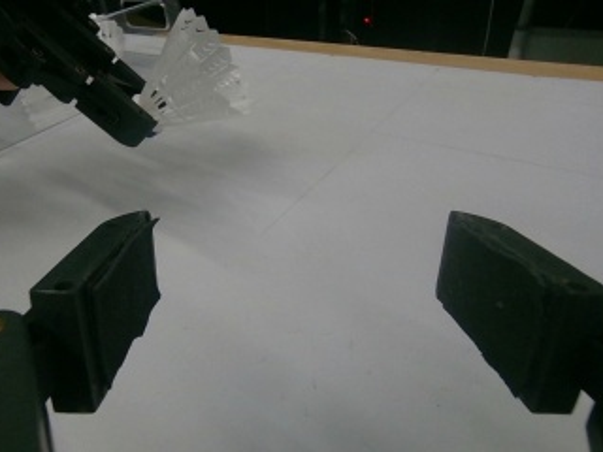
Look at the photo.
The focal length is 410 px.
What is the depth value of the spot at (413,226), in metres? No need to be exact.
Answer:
0.22 metres, roughly.
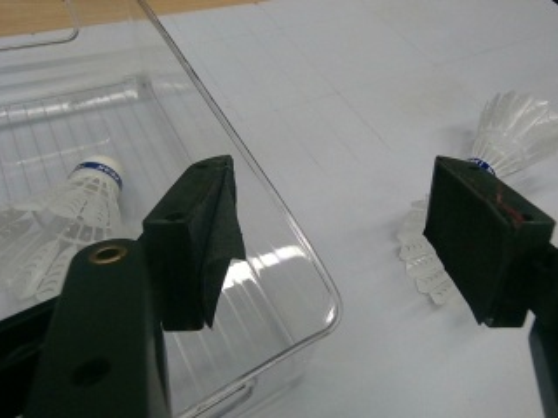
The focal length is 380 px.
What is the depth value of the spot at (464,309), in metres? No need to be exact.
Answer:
0.21 metres, roughly.
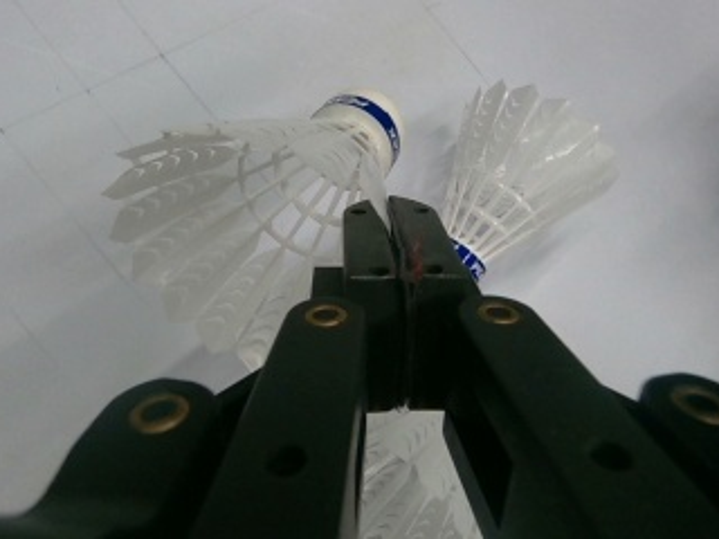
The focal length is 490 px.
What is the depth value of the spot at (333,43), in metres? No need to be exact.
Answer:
0.21 metres, roughly.
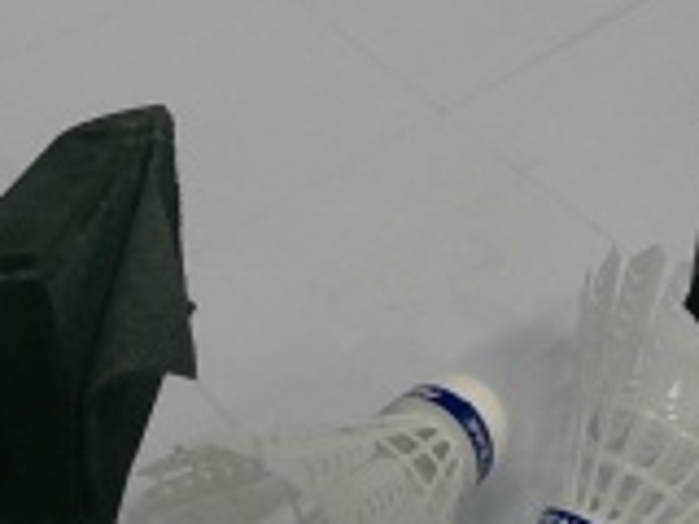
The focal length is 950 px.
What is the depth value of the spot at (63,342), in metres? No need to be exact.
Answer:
0.08 metres, roughly.
